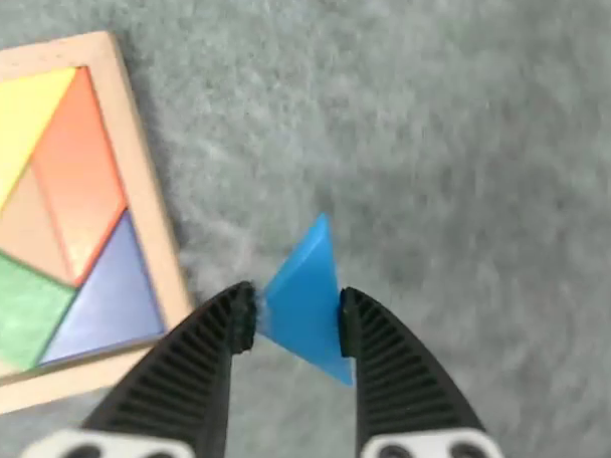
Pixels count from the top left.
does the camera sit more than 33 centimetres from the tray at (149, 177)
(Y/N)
N
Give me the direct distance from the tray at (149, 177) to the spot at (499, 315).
14.7 centimetres
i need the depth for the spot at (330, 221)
17.5 centimetres
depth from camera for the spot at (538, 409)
19.1 centimetres
